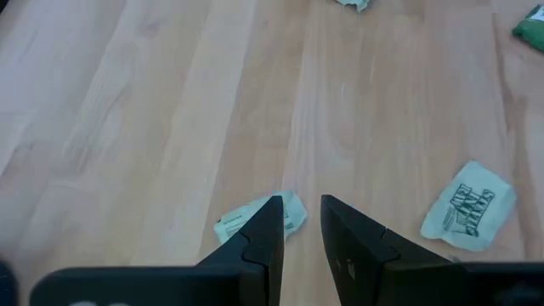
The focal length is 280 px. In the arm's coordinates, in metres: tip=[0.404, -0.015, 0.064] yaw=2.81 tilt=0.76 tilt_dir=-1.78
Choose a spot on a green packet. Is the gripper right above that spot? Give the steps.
Green packet: pixel (528, 31)
Spot straight below the gripper: (304, 229)
Offset right in the picture ≈ 0.164 m
Offset up in the picture ≈ 0.131 m
Picture right, in the arm's axes = (cos(yaw), sin(yaw)) = (cos(2.81), sin(2.81)) = (-0.946, 0.326)
Picture up, in the arm's axes = (-sin(yaw), cos(yaw)) = (-0.326, -0.946)
Move = offset right × picture right + offset up × picture up = 0.164 × (-0.946, 0.326) + 0.131 × (-0.326, -0.946) = (-0.198, -0.070) m
Target = tip + move = (0.404, -0.015) + (-0.198, -0.070) = (0.206, -0.085) m
Distance to move = √((-0.198)² + (-0.070)²) = 0.210 m
Lined up (within 0.02 m)? 0.210 ≥ 0.02, so no
